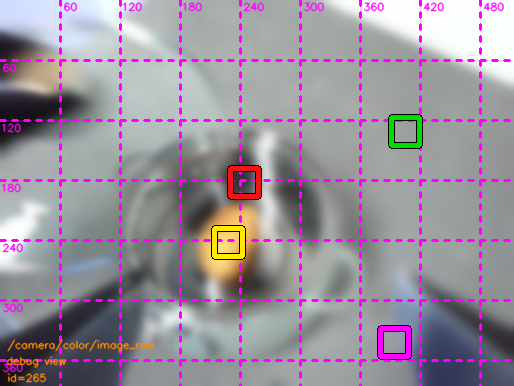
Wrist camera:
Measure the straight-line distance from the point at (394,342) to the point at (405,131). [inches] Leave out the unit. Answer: 13.3
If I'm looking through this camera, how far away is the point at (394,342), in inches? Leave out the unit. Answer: 19.3
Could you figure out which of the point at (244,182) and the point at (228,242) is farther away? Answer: point at (244,182)
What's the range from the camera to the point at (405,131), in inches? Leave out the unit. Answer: 26.3
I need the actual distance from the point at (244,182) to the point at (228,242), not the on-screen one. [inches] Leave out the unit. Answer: 3.9
